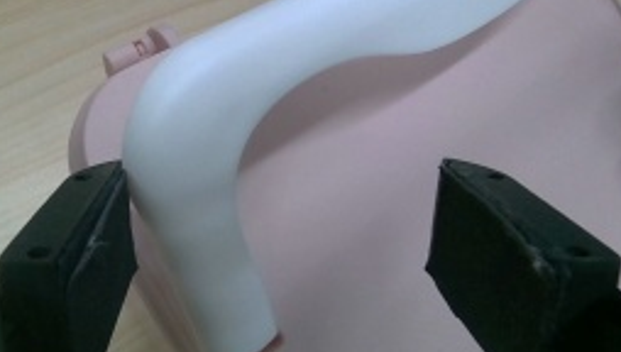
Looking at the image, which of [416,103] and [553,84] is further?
[553,84]

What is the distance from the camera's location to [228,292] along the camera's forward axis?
0.343 ft

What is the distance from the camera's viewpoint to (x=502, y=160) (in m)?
0.178

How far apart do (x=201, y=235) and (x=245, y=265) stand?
14 mm

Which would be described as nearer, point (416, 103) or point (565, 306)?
point (565, 306)

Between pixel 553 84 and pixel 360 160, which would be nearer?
pixel 360 160

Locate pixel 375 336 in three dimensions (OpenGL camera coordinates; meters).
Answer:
(0.016, -0.040, -0.138)

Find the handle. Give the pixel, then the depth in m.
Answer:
(326, 28), 0.096 m

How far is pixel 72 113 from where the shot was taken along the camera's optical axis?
26.7 cm

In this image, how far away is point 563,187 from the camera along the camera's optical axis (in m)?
0.187

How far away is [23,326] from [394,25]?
0.307ft

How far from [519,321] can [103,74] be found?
25.6 centimetres

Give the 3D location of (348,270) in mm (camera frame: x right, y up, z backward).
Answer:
(9, -24, -141)

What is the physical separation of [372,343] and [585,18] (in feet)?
0.475

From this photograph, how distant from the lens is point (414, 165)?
0.162 m

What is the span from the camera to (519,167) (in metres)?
0.181

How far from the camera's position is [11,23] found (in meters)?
0.263

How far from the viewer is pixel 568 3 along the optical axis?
202mm
